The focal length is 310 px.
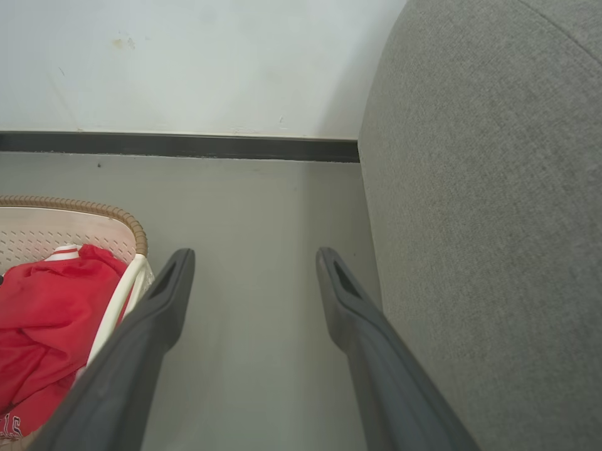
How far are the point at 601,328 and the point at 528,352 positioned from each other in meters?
0.029

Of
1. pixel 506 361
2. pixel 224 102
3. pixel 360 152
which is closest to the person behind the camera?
pixel 506 361

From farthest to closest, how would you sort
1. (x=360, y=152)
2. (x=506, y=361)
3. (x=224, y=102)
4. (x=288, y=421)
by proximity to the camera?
1. (x=224, y=102)
2. (x=360, y=152)
3. (x=288, y=421)
4. (x=506, y=361)

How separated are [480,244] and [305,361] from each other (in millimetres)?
260

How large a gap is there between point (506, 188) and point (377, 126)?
233mm

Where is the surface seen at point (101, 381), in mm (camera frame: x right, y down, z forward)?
(-40, 31, 55)

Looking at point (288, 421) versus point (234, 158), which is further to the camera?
point (234, 158)

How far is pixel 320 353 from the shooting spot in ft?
1.194

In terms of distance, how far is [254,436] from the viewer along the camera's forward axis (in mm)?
304

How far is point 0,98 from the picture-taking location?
505 millimetres

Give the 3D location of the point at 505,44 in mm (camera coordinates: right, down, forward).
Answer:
(113, -101, 186)

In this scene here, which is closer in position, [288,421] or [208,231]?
[288,421]

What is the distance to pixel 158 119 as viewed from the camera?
53.5cm

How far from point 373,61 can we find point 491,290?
0.398 meters

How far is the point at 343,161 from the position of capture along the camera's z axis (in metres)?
0.579

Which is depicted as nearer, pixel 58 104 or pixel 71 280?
pixel 71 280

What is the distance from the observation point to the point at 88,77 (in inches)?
18.89

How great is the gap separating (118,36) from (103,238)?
0.311m

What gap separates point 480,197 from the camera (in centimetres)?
17.2

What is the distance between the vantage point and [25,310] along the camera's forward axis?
259mm

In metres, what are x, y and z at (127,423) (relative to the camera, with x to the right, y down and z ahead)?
(-0.034, 0.039, 0.054)

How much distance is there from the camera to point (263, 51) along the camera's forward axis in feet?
1.466

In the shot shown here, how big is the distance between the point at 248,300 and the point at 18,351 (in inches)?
9.88
